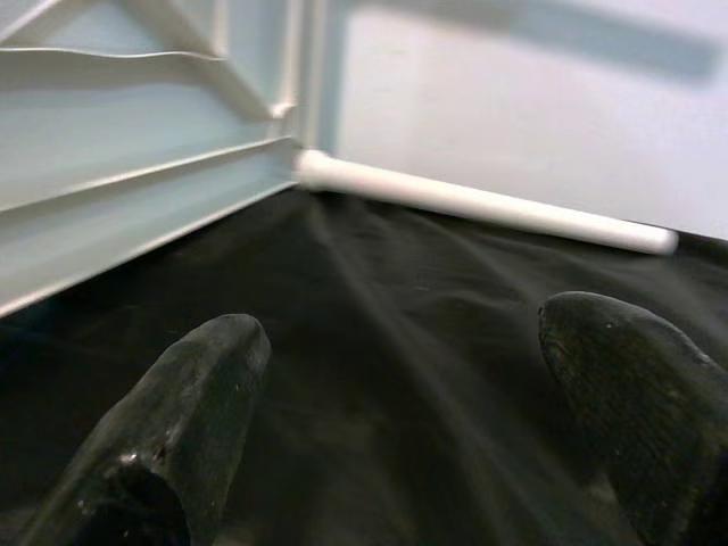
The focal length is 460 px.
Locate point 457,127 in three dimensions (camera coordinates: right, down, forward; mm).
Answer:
(111, -165, 542)

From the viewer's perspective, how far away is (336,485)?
16.8cm

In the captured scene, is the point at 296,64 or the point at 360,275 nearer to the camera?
the point at 360,275

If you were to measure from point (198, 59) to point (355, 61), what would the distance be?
0.832ft

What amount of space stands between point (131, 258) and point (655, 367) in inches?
13.52

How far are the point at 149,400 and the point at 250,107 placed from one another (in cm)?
39.5

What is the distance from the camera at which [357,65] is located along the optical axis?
1.786 feet

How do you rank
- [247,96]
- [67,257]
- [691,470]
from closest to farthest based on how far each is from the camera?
[691,470] < [67,257] < [247,96]

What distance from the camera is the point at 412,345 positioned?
260 millimetres

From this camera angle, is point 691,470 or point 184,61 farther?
point 184,61

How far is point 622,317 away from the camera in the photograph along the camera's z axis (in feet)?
0.257

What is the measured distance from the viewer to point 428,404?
212mm

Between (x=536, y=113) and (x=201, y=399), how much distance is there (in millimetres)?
535

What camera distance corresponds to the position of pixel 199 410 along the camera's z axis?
66 mm

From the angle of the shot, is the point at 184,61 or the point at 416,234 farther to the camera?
the point at 416,234

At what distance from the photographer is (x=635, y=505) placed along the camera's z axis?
69 mm

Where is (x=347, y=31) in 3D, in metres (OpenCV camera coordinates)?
(-0.019, -0.276, 0.535)

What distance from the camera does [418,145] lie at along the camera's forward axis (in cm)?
55.8

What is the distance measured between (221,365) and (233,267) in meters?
0.281

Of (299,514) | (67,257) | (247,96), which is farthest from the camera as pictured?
(247,96)

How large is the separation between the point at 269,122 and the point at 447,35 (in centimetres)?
23.3

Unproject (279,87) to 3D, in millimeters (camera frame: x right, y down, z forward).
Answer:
(-85, -182, 461)

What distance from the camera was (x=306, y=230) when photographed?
1.424ft
